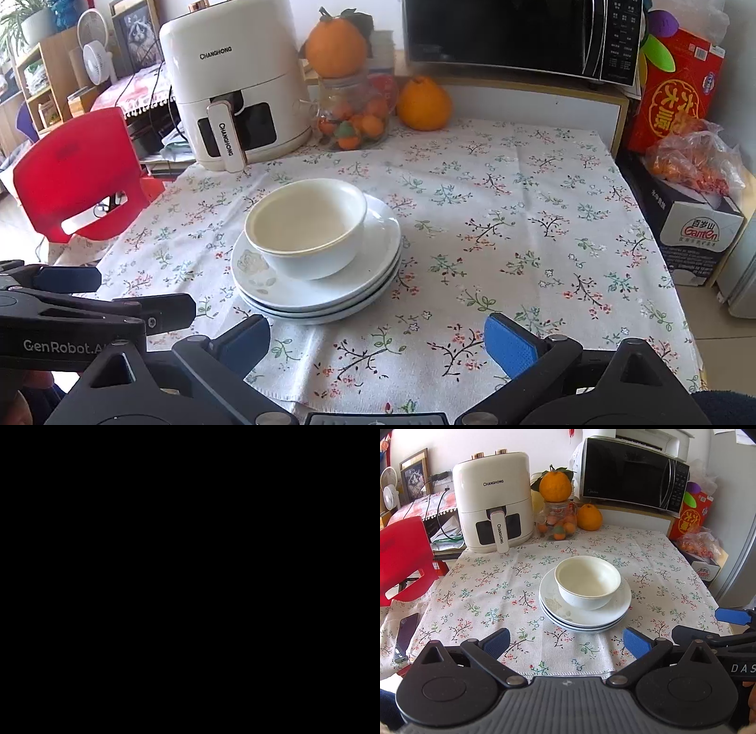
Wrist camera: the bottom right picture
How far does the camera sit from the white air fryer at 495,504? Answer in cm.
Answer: The depth is 40 centimetres.
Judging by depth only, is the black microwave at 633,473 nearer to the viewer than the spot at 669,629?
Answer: Nope
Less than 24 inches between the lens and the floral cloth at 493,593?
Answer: Yep
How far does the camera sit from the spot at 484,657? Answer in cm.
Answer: 8 centimetres or so.
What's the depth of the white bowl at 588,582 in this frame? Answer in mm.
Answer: The depth is 345 millimetres.
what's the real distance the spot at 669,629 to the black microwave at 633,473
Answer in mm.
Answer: Close to 572 millimetres.
